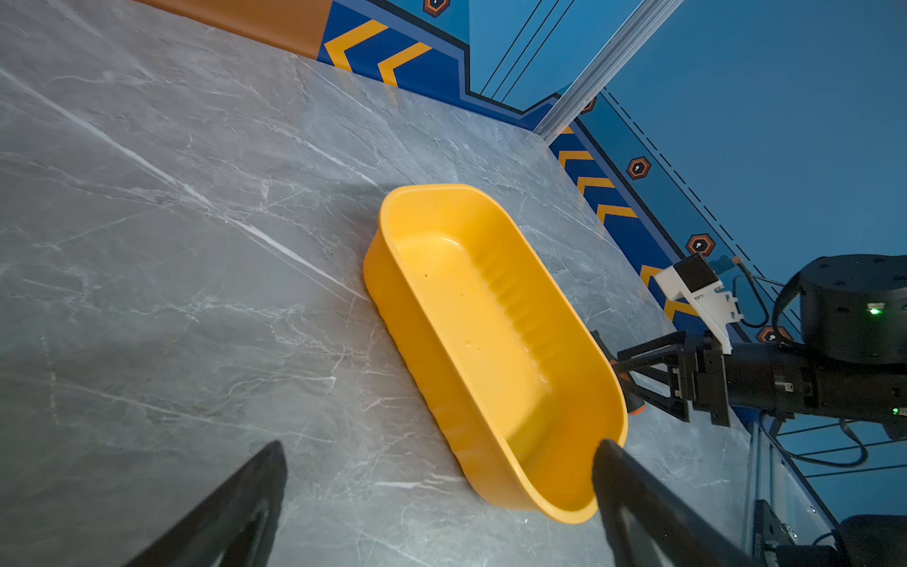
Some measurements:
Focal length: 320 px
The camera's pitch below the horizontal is 41 degrees.
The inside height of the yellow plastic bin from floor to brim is 64 millimetres.
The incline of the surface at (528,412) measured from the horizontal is 1 degree.
